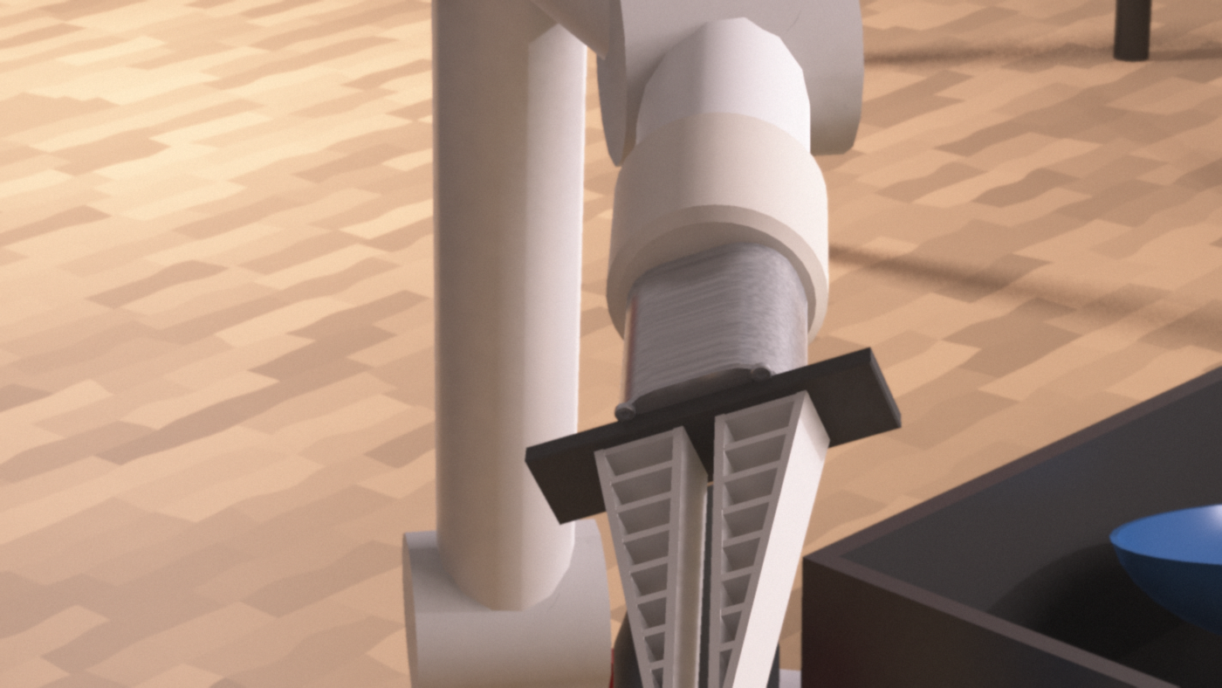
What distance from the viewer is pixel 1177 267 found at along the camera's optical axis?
1870mm

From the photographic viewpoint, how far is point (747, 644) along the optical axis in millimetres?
628

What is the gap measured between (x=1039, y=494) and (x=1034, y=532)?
1.7cm

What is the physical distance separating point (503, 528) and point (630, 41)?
226 mm

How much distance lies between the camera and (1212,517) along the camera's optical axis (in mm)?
1315

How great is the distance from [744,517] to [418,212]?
134.5 cm

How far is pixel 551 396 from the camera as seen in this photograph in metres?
0.945

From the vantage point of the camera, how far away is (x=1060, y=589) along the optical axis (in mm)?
1310

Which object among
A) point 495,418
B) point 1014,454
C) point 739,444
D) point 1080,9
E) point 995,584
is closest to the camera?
point 739,444

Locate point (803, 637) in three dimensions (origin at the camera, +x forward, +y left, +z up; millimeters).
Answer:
(1200, -77, -118)

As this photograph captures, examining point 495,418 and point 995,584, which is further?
point 995,584

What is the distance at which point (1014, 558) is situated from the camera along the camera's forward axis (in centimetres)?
127.8

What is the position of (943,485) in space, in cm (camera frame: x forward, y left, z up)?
(155.5, -17.3, -7.3)

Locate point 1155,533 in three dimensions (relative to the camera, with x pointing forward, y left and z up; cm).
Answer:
(129.5, -23.6, -8.2)

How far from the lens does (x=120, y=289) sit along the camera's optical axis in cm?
185.4

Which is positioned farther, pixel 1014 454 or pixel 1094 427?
pixel 1014 454

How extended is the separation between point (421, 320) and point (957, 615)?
713 mm

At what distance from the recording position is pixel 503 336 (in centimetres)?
92.6

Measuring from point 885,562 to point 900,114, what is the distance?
1.019 meters

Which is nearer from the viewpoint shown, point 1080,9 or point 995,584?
point 995,584

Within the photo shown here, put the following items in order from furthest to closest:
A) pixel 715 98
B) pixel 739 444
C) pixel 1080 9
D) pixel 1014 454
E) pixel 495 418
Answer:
1. pixel 1080 9
2. pixel 1014 454
3. pixel 495 418
4. pixel 715 98
5. pixel 739 444

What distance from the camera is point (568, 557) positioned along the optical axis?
99.5cm

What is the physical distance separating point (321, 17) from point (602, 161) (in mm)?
477
